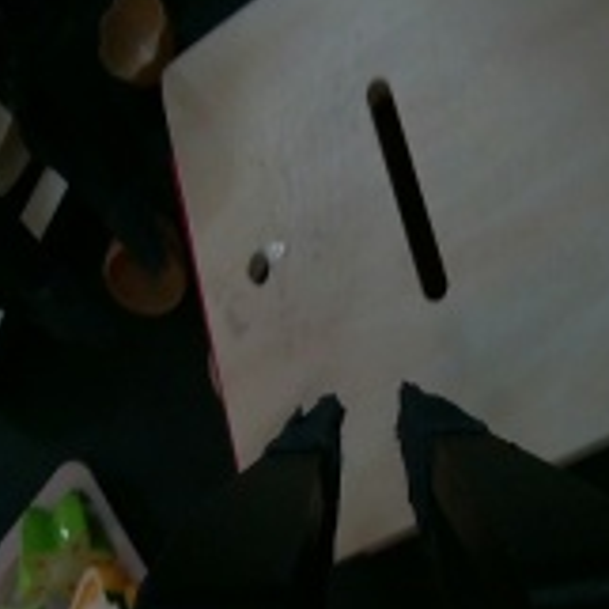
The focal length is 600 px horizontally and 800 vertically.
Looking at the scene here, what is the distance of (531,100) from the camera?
0.174 m

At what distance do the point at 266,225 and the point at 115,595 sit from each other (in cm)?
18.5

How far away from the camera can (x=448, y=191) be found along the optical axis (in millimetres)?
180

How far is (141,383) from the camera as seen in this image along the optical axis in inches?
13.17

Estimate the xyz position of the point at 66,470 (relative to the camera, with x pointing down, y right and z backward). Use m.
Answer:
(0.071, -0.135, -0.342)

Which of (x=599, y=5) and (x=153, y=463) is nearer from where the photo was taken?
(x=599, y=5)

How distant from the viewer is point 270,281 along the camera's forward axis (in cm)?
20.0

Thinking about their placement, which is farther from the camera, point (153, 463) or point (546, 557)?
point (153, 463)

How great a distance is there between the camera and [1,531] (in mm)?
358

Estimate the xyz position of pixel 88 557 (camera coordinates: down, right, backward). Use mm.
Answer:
(101, -114, -316)

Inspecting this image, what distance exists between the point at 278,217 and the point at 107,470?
18.9 centimetres

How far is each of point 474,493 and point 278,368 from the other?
11.0 centimetres

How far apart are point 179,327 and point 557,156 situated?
0.219 m

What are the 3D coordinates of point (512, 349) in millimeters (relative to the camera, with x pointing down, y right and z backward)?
(10, 59, -164)

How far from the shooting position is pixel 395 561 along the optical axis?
26.3cm

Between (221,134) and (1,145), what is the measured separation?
0.202 metres

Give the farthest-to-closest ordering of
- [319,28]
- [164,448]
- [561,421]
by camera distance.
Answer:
[164,448] → [319,28] → [561,421]

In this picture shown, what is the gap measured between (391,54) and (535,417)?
9.9 cm

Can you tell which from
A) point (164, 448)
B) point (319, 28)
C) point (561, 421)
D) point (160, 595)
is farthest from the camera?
point (164, 448)

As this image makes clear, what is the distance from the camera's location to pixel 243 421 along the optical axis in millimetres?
195

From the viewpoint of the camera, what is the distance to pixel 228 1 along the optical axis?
13.94 inches

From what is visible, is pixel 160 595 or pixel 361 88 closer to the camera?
pixel 160 595

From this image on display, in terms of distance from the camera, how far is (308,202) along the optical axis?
0.200m
